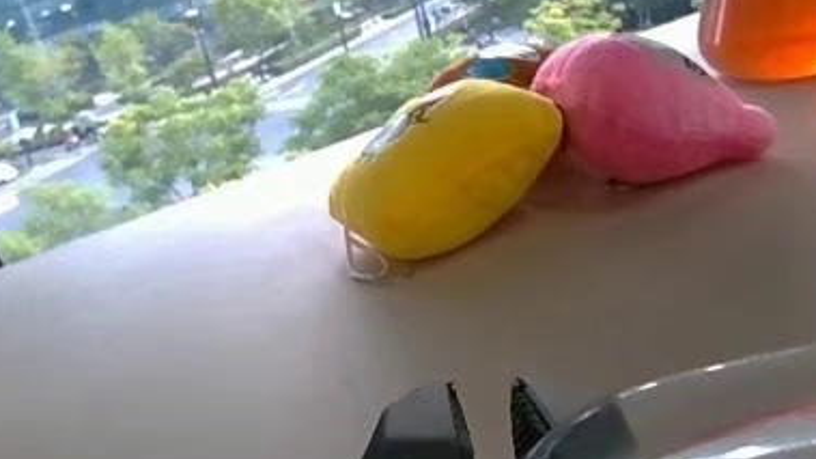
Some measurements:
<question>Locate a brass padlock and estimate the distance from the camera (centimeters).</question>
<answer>not visible</answer>
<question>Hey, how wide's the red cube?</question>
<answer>red cube not visible</answer>
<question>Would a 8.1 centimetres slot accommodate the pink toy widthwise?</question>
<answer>yes</answer>
